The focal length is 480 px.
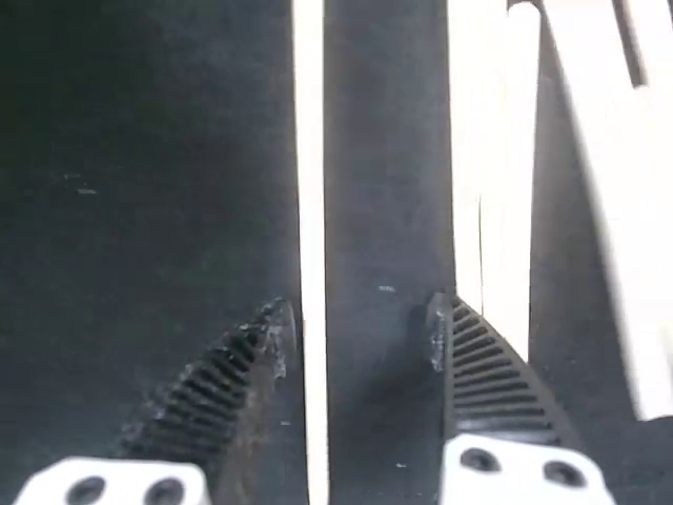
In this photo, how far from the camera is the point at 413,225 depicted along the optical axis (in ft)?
0.406

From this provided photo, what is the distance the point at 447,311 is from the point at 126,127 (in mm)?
89

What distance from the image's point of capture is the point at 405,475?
0.149m

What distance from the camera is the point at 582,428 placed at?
0.146 meters

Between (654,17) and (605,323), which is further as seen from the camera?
(605,323)

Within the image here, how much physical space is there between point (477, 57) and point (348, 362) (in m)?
0.086

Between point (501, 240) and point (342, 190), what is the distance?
4.4cm

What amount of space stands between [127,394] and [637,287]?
145mm

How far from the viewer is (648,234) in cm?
12.6

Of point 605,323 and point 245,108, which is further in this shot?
point 605,323

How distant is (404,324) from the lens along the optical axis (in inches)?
5.24

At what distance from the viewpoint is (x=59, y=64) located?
10.9cm

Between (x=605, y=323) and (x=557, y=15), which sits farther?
(x=605, y=323)

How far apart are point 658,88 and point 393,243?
2.86 inches

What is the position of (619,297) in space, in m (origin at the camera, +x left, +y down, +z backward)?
(-0.079, 0.014, -0.132)

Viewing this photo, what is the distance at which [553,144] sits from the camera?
118mm

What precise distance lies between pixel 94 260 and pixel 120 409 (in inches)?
1.82

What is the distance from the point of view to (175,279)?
127 millimetres

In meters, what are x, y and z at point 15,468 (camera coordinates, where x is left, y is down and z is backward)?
(0.096, 0.068, -0.145)

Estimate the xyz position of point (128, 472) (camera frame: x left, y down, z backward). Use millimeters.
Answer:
(31, 35, -74)

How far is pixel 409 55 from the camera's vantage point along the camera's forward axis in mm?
110
